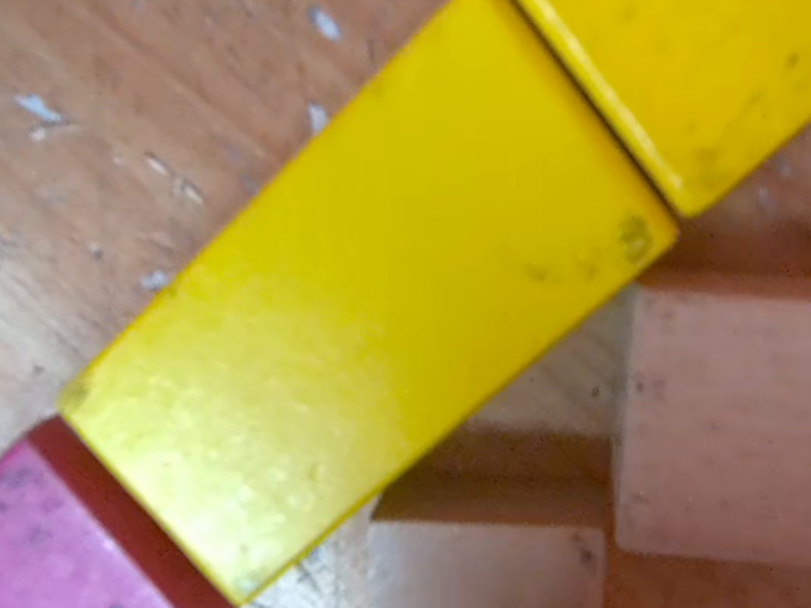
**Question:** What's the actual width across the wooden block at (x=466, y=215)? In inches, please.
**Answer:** ~1.1 inches

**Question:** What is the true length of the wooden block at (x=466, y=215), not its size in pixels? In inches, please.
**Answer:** ~2.2 inches

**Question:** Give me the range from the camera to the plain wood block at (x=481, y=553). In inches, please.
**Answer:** ~3.2 inches

